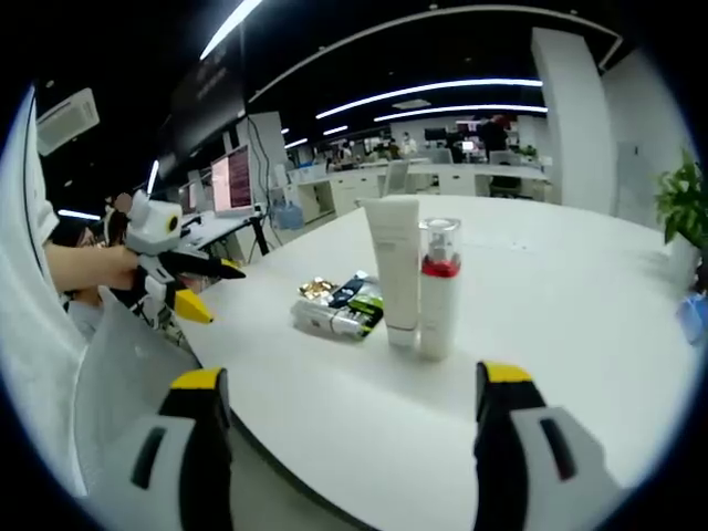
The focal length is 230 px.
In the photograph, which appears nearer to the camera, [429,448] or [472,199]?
[429,448]

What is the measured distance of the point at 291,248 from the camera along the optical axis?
2.399 feet

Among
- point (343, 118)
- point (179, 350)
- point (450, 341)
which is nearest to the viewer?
point (450, 341)

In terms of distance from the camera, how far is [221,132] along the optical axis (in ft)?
1.788

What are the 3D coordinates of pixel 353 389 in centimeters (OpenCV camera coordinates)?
(0.2, 14.5, 24.1)

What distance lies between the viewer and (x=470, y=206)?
825 millimetres

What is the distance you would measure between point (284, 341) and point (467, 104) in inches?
246.71

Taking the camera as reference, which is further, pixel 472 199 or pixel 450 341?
pixel 472 199

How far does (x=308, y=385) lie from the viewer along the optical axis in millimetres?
256

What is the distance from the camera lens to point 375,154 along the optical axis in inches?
192.24

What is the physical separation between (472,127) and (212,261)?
5.193 metres

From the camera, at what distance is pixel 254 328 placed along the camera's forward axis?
38.0 centimetres

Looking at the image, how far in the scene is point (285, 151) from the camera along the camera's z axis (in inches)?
182.77

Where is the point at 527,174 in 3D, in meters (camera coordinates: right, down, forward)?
(1.871, -0.965, 1.811)

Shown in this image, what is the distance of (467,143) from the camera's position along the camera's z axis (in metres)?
3.933

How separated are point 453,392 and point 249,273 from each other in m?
0.575

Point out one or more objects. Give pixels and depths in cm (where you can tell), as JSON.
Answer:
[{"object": "red-band bottle", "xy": [439, 288]}, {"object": "white tube", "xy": [396, 266], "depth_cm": 24.4}]

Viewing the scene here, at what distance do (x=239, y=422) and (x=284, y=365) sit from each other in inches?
4.16
